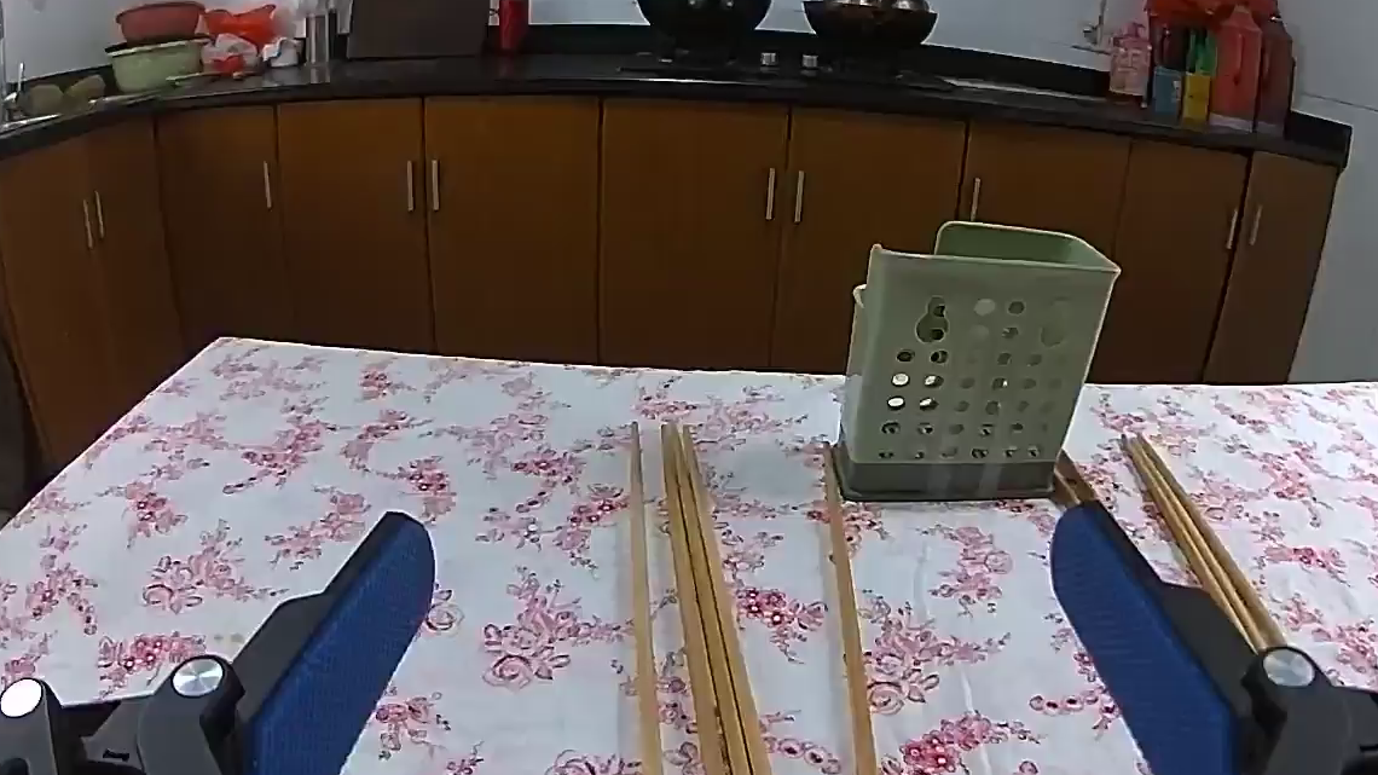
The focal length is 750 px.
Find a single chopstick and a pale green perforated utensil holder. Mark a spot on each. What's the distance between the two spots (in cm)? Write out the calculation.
Single chopstick: at (853, 653), depth ≈ 29.0 cm
Pale green perforated utensil holder: at (971, 362), depth ≈ 37.6 cm
Gap across the image ≈ 13.8 cm
Depth gap = 37.6 − 29.0 = 8.6 cm
Total distance = √(gap across the image² + depth gap²) = √(13.8² + 8.6²) = 16.3 cm
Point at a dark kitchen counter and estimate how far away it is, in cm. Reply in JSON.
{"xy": [503, 73], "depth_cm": 153.2}
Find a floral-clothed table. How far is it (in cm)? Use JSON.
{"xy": [261, 483], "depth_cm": 35.1}
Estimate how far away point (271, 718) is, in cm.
6.0
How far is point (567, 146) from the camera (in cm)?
148.2
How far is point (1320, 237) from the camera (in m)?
1.644
